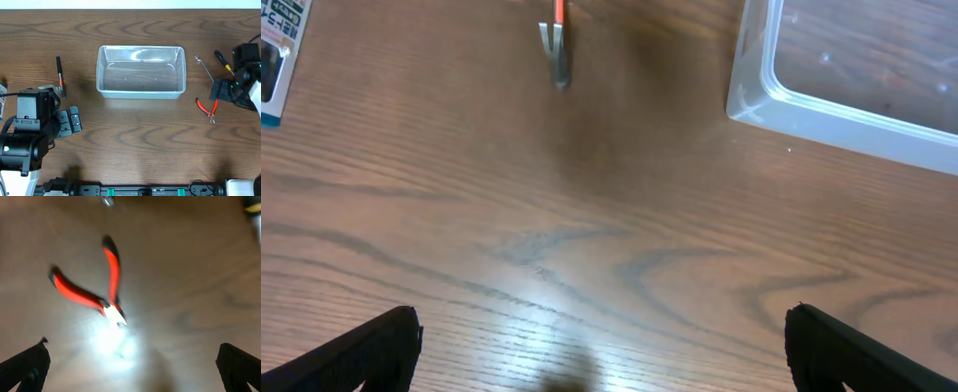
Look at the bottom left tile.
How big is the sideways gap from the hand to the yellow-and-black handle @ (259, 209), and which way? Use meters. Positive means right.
+0.139

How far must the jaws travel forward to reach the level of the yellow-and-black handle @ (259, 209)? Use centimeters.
14.0

